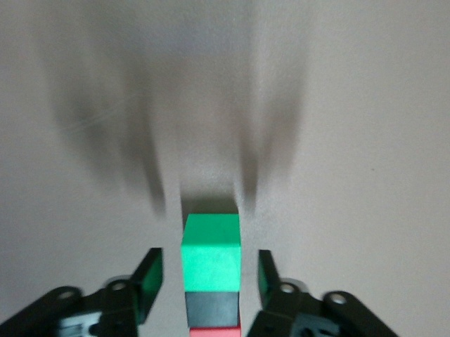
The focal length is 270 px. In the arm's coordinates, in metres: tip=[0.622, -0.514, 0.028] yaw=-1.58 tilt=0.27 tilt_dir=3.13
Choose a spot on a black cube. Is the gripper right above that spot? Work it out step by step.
Black cube: at (210, 309)
Going straight down, the gripper lands at: (210, 274)
Gap right in the image ≈ 0.001 m
Gap up in the image ≈ -0.014 m
Image right, in the arm's axes = (cos(yaw), sin(yaw)) = (cos(-1.58), sin(-1.58)) = (-0.009, -1.000)
Image up, in the arm's axes = (-sin(yaw), cos(yaw)) = (1.000, -0.009)
Move = gap right × image right + gap up × image up = 0.001 × (-0.009, -1.000) + (-0.014) × (1.000, -0.009) = (-0.014, -0.001) m
New position = tip + move = (0.622, -0.514) + (-0.014, -0.001) = (0.608, -0.515) m
Distance to move = √((-0.014)² + (-0.001)²) = 0.014 m
Lined up (within 0.02 m)? 0.014 < 0.02, so yes
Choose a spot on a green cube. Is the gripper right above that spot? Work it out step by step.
Green cube: at (210, 251)
Going straight down, the gripper lands at: (210, 274)
Gap right in the image ≈ 0.002 m
Gap up in the image ≈ 0.025 m
Image right, in the arm's axes = (cos(yaw), sin(yaw)) = (cos(-1.58), sin(-1.58)) = (-0.009, -1.000)
Image up, in the arm's axes = (-sin(yaw), cos(yaw)) = (1.000, -0.009)
Move = gap right × image right + gap up × image up = 0.002 × (-0.009, -1.000) + 0.025 × (1.000, -0.009) = (0.025, -0.002) m
New position = tip + move = (0.622, -0.514) + (0.025, -0.002) = (0.647, -0.516) m
Distance to move = √(0.025² + (-0.002)²) = 0.025 m
Lined up (within 0.02 m)? 0.025 ≥ 0.02, so no
